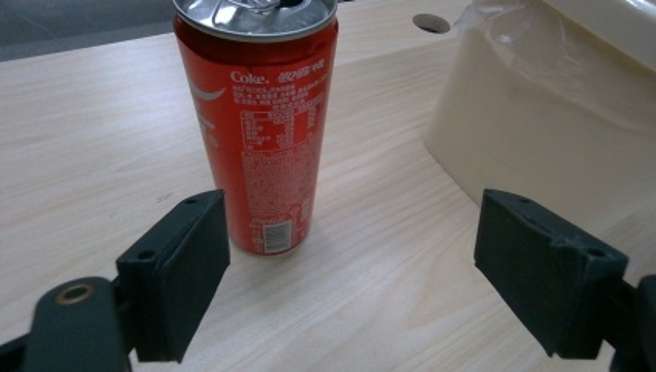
- Checking: how far is the cream plastic bin at pixel (557, 99) from the red Coke can at pixel (259, 123) (cm)? Number only.
= 15.6
- Could you estimate how far the cream plastic bin at pixel (557, 99) is from the camera (cm)? Number only.
= 17.5
- What's the range from the camera to the red Coke can at pixel (259, 123) (cm)? Number only.
= 12.1
- Can you tell how much farther the camera is from pixel (166, 138) than from pixel (503, 24) (cm)? Number only.
= 8.0
